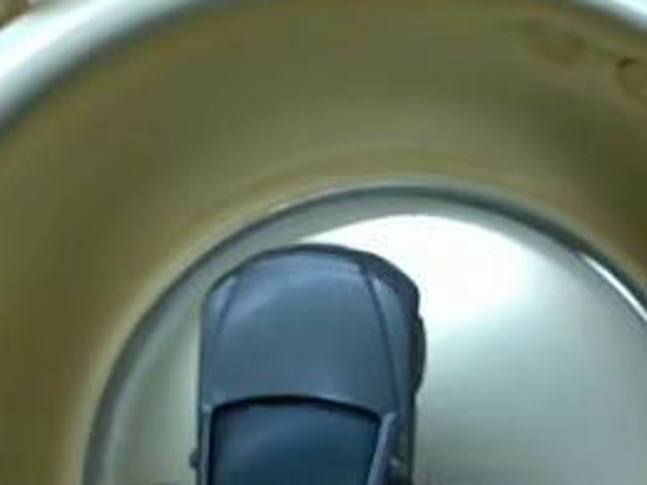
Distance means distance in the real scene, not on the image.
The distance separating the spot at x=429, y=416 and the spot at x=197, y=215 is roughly 59 mm.
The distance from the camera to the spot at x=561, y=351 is 183 mm.
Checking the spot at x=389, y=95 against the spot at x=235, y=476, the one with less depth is the spot at x=235, y=476.
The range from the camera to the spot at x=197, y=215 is 189 mm.
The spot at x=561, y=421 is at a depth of 180 mm.
